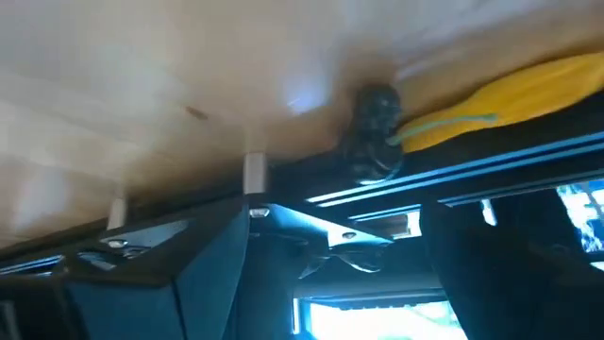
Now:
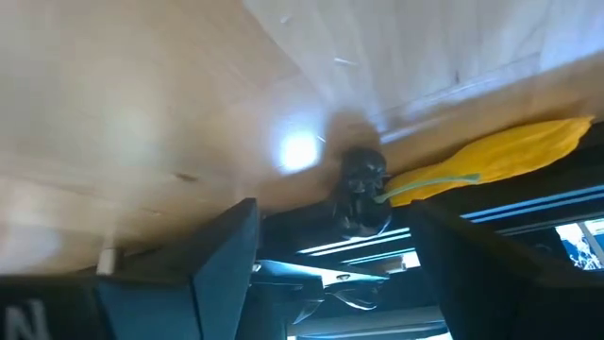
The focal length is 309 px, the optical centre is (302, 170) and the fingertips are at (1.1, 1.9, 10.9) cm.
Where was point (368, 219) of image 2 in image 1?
[380, 162]
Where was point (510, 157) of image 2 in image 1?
[533, 95]
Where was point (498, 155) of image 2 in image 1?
[522, 94]
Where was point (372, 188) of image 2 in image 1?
[385, 126]
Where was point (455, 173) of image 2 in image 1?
[473, 114]
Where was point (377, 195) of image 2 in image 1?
[391, 136]
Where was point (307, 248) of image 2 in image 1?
[316, 196]
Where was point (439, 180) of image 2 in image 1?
[455, 122]
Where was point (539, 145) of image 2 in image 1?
[565, 83]
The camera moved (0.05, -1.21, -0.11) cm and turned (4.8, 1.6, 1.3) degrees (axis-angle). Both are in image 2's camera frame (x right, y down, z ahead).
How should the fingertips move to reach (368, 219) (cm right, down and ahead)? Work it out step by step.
Match in image 1: (380, 162)
Lens distortion: small
Corrected for the turn = (380, 162) rotated by (-4.8, -1.6, -1.3) degrees = (371, 186)
Disparity in y = 186 − 219 = -33 px
Pixels from centre = 186 − 170 = 16 px
Depth = (focal length × move down − pixels from centre × move ahead) ÷ disparity = (309 × (-1.21) − 16 × (-0.11)) ÷ (-33) = (-373.89 − (-1.76)) ÷ (-33) = -372.13 ÷ (-33) = 11.3 cm
Right of the camera = (x − centre x) × depth ÷ focal length = (368 − 302) × 11.3 ÷ 309 = 2.4 cm
Down from the camera = (y − centre y) × depth ÷ focal length = (219 − 170) × 11.3 ÷ 309 = 1.8 cm
From the fingertips = (right, down, depth) − fingertips = (2.4, 1.8, 11.3) − (1.1, 1.9, 10.9) = (1.3, -0.1, 0.4) cm
Would the fingertips close on that exact spot? yes
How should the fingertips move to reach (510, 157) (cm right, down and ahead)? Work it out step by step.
Match in image 1: (533, 95)
Lens distortion: small
Corrected for the turn = (533, 95) rotated by (-4.8, -1.6, -1.3) degrees = (515, 118)
Disparity in y = 118 − 157 = -39 px
Pixels from centre = 118 − 170 = -52 px
Depth = (focal length × move down − pixels from centre × move ahead) ÷ disparity = (309 × (-1.21) − (-52) × (-0.11)) ÷ (-39) = (-373.89 − 5.72) ÷ (-39) = -379.61 ÷ (-39) = 9.7 cm
Right of the camera = (x − centre x) × depth ÷ focal length = (510 − 302) × 9.7 ÷ 309 = 6.5 cm
Down from the camera = (y − centre y) × depth ÷ focal length = (157 − 170) × 9.7 ÷ 309 = -0.4 cm
From the fingertips = (right, down, depth) − fingertips = (6.5, -0.4, 9.7) − (1.1, 1.9, 10.9) = (5.4, -2.3, -1.2) cm
Would the fingertips close on that exact spot? no
